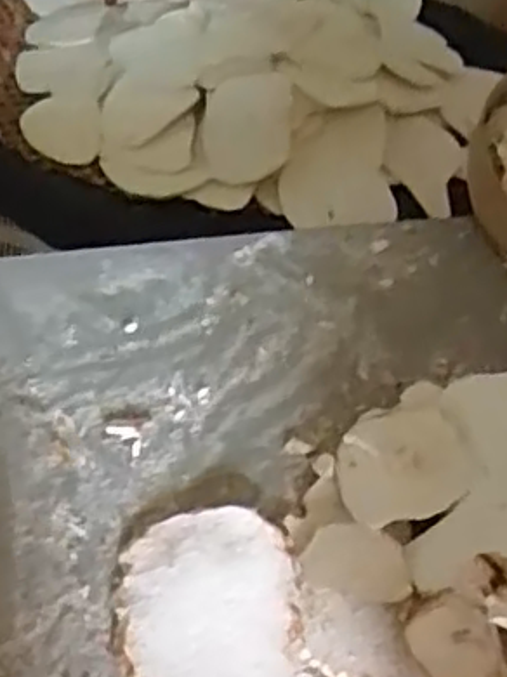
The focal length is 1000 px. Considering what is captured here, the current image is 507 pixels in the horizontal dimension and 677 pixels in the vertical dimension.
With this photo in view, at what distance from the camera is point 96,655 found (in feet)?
1.407

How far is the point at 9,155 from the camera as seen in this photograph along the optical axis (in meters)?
1.129

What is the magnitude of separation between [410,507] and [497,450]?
0.055m

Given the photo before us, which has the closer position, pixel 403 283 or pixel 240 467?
pixel 240 467

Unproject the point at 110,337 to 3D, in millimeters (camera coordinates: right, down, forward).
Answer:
(-82, -1, 570)

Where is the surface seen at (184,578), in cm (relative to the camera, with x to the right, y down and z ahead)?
(-3.1, 10.9, 45.5)

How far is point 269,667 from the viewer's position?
0.432 m

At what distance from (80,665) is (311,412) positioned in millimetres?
199

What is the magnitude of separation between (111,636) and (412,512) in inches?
6.14

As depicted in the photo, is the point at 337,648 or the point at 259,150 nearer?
the point at 337,648

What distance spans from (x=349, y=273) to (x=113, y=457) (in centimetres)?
22.1

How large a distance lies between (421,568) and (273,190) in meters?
0.747

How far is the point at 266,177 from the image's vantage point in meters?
1.145

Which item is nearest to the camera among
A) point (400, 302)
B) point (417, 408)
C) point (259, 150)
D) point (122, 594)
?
point (122, 594)

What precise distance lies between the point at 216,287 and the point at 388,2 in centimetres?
108.1

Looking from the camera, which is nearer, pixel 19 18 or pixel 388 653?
pixel 388 653

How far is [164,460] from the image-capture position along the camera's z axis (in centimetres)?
51.4

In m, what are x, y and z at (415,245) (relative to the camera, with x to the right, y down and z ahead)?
(0.108, -0.063, 0.692)

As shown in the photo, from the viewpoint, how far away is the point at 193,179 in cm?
113.2

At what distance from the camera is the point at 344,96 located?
119.0 centimetres

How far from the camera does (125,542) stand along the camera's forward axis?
1.544 ft

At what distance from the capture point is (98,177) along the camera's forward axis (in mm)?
1149

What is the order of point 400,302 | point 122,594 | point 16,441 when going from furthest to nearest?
point 400,302, point 16,441, point 122,594
